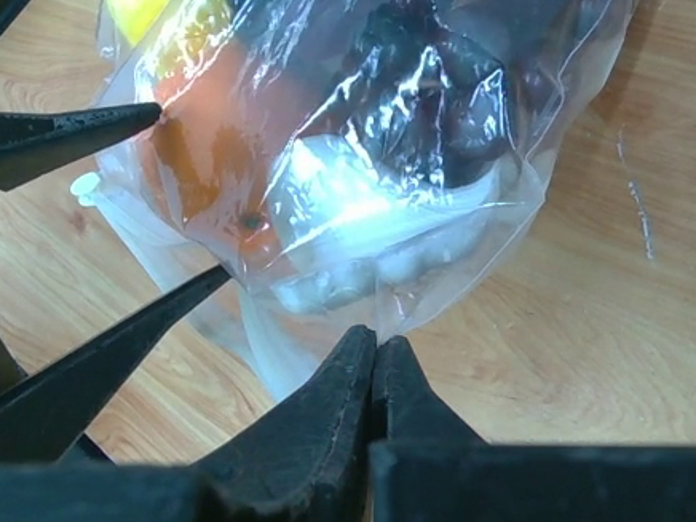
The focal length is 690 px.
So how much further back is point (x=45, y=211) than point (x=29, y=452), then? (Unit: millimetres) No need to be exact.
282
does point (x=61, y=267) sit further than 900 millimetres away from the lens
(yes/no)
No.
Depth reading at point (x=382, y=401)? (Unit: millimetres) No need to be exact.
101
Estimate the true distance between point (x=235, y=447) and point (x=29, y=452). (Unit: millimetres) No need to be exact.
102
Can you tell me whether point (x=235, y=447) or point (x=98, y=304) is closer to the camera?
point (x=235, y=447)
